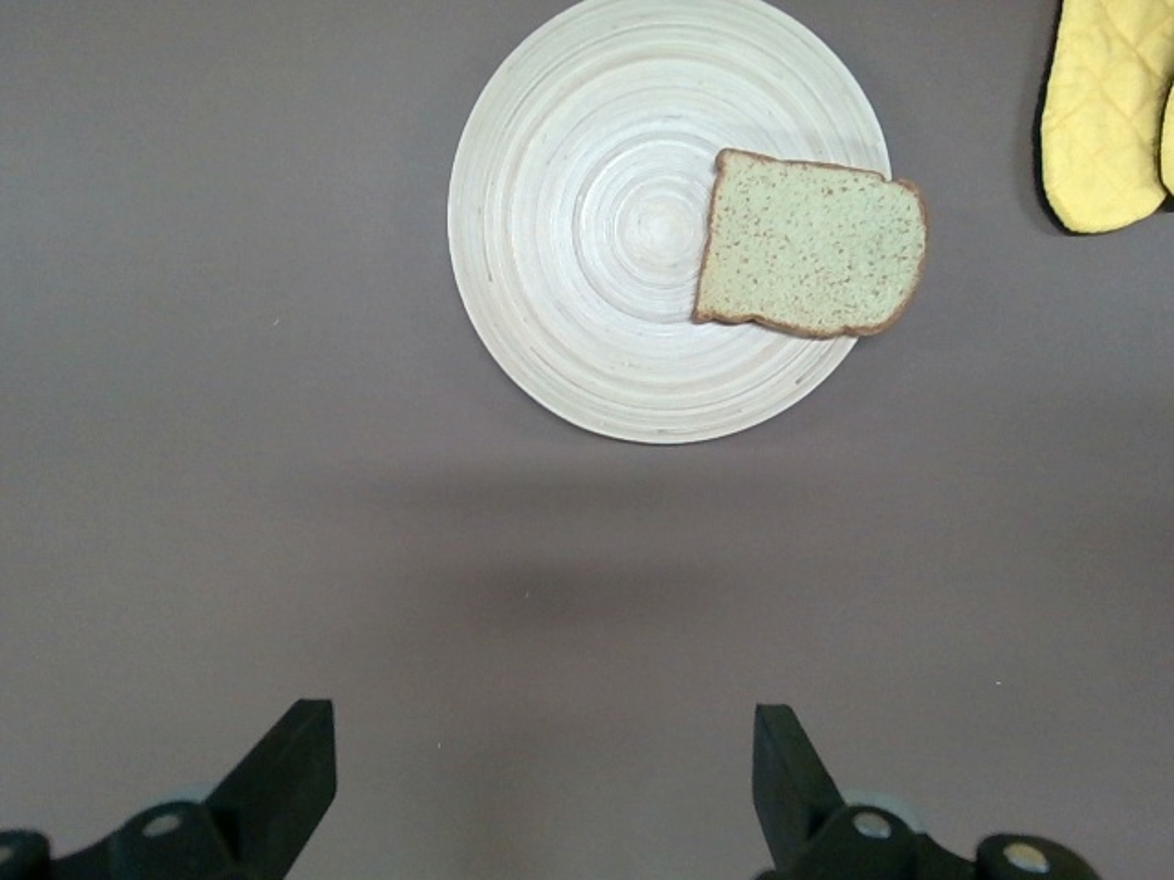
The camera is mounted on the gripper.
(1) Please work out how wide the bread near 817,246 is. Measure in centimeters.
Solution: Somewhere near 13.9 cm.
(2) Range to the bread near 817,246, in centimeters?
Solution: About 47.1 cm from the camera.
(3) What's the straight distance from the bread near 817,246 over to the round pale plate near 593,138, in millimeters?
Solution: Just about 171 mm.
